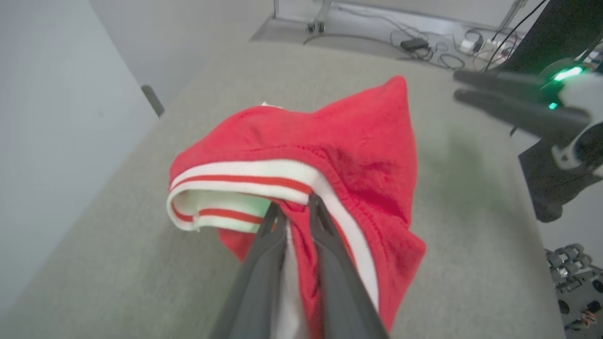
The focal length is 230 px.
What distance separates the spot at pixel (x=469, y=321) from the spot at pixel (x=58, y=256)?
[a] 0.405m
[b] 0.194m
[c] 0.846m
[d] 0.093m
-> a
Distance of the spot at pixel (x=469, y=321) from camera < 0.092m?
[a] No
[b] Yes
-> a
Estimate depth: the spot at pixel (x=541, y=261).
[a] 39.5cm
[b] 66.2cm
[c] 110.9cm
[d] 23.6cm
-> d
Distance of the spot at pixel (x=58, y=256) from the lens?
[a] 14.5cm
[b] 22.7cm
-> b
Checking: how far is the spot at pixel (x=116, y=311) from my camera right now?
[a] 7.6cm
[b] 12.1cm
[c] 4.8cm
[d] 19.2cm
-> d
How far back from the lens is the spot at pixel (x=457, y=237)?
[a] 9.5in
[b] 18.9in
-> a
